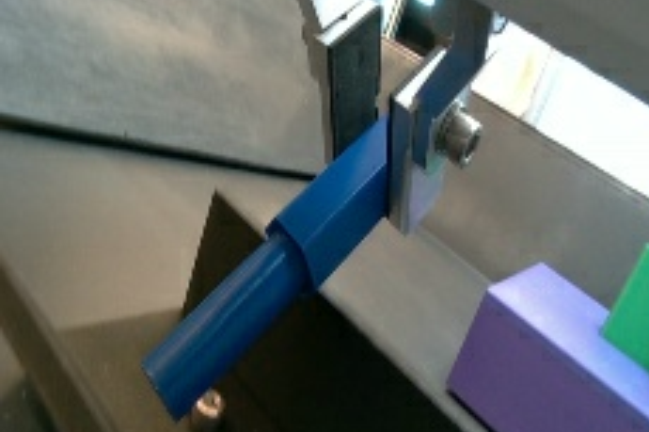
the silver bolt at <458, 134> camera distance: 4.7 in
